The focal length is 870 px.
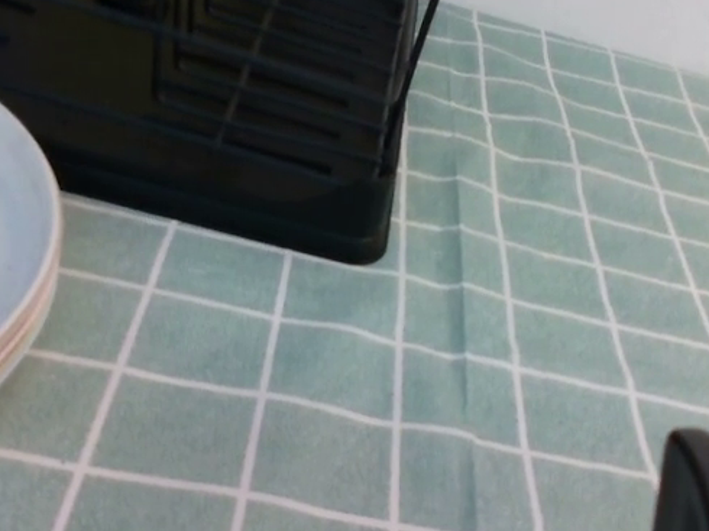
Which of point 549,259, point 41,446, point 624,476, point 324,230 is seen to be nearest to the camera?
point 41,446

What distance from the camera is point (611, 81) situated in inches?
22.86

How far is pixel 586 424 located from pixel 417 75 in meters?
0.26

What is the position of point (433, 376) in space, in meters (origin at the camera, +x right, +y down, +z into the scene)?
(0.030, 0.043, 0.333)

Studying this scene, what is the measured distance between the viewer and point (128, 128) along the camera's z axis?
0.38 meters

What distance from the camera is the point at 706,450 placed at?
0.342 ft

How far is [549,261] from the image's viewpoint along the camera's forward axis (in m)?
0.41

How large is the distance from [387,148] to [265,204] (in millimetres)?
62

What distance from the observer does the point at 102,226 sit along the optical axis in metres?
0.35

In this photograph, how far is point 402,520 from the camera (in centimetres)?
28.3

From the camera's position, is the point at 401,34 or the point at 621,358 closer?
the point at 621,358

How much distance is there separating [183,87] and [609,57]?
33.0cm

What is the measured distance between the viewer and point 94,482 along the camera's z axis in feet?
0.87

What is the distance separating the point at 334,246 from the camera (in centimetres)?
36.7

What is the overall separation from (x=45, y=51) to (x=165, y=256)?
0.13 metres

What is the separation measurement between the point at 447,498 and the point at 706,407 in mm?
134

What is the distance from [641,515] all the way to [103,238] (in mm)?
225

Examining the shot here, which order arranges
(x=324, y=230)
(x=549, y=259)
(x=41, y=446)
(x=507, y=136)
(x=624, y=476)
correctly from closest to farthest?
(x=41, y=446) < (x=624, y=476) < (x=324, y=230) < (x=549, y=259) < (x=507, y=136)

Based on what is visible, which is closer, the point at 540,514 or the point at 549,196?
the point at 540,514

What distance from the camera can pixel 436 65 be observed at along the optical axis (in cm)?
53.5

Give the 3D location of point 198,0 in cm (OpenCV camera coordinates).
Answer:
(-8.7, -14.8, 48.8)

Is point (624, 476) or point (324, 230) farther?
point (324, 230)

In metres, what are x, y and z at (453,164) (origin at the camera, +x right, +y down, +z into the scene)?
(0.052, -0.053, 0.453)
